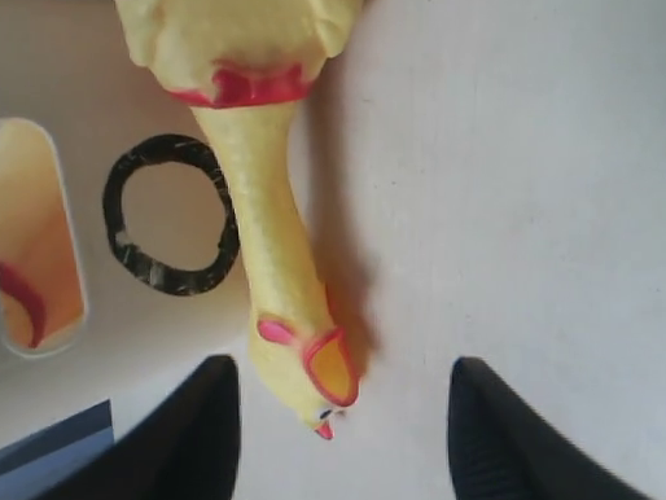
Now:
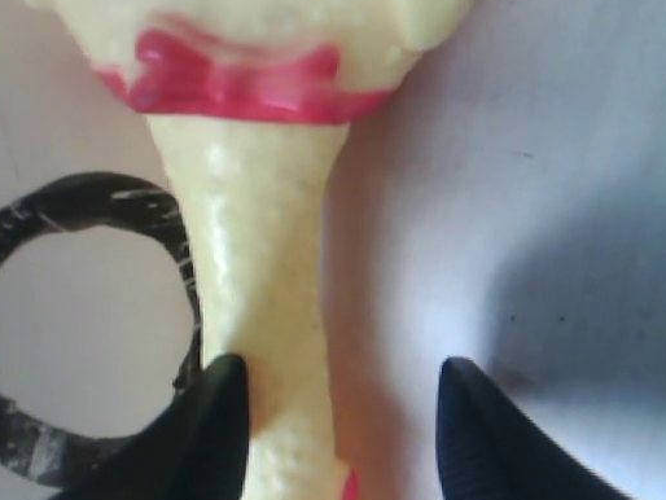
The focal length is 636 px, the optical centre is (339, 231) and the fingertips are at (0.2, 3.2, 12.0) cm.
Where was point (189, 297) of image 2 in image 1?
[221, 198]
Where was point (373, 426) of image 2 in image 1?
[330, 267]
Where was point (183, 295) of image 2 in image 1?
[217, 197]
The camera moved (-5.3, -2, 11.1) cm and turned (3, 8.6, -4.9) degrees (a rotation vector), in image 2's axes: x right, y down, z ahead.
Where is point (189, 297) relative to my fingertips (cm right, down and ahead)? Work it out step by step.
Match in image 1: (221, 198)
Lens distortion: small
With the camera's turn undone = (221, 198) rotated by (-3, -8.6, 4.9) degrees = (121, 216)
Shift in y = 216 - 297 = -81 px
Pixels from centre = 216 - 231 = -15 px
Depth = (focal length · move down - pixels from centre · move ahead) / shift = (636 · (-2) - (-15) · 11.1) / (-81) = (-1272 - (-166.5)) / (-81) = -1105.5 / (-81) = 13.6 cm
Right of the camera = (x - centre x) · depth / focal length = (189 - 339) · 13.6 / 636 = -3.2 cm
Down from the camera = (y - centre y) · depth / focal length = (297 - 231) · 13.6 / 636 = 1.4 cm
From the fingertips = (right, down, depth) - fingertips = (-3.2, 1.4, 13.6) - (0.2, 3.2, 12.0) = (-3.4, -1.8, 1.6) cm
Between the fingers? no
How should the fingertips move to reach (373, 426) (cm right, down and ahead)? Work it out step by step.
Match in image 1: (330, 267)
Lens distortion: small
With the camera's turn undone = (330, 267) rotated by (-3, -8.6, 4.9) degrees = (229, 296)
Shift in x = 229 - 373 = -144 px
Pixels from centre = 229 - 339 = -110 px
Depth = (focal length · move right - pixels from centre · move ahead) / shift = (636 · (-5.3) - (-110) · 11.1) / (-144) = (-3370.8 - (-1221)) / (-144) = -2149.8 / (-144) = 14.9 cm
Right of the camera = (x - centre x) · depth / focal length = (373 - 339) · 14.9 / 636 = 0.8 cm
Down from the camera = (y - centre y) · depth / focal length = (426 - 231) · 14.9 / 636 = 4.6 cm
From the fingertips = (right, down, depth) - fingertips = (0.8, 4.6, 14.9) - (0.2, 3.2, 12.0) = (0.6, 1.4, 2.9) cm
Between the fingers? no
